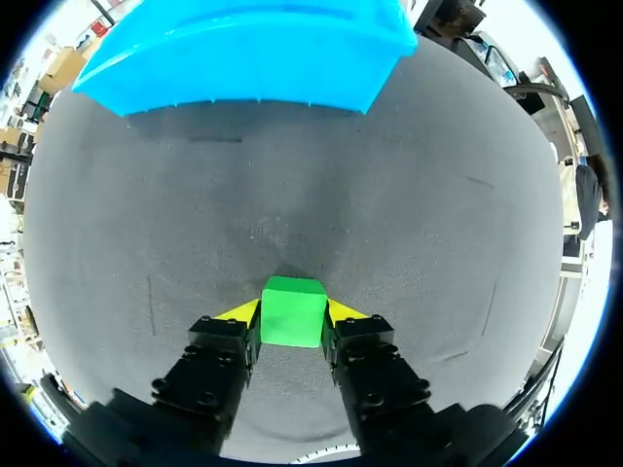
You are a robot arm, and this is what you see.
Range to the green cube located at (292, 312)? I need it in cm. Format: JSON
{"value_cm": 9.3}

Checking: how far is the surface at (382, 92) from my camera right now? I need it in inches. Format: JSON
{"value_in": 4.6}

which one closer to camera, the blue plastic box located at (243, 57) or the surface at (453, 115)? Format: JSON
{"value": "blue plastic box located at (243, 57)"}

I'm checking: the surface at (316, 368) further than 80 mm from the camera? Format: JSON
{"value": true}

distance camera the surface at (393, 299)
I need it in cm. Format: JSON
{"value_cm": 11.6}

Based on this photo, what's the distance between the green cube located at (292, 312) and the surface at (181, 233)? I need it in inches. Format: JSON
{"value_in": 3.3}

